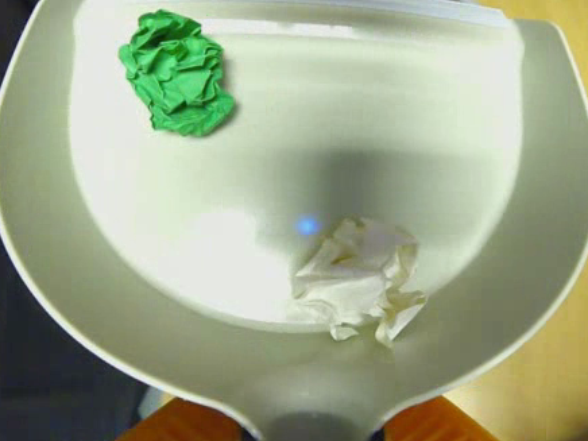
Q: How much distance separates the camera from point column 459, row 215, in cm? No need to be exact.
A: About 14 centimeters.
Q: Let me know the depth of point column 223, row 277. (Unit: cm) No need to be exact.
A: Depth: 14 centimeters.
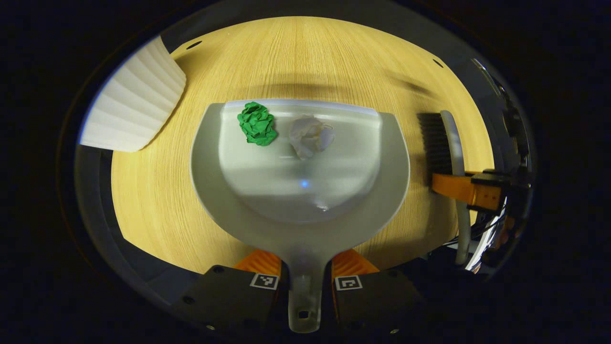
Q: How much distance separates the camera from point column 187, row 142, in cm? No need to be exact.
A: About 15 centimeters.
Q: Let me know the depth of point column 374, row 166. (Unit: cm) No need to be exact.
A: Depth: 15 centimeters.
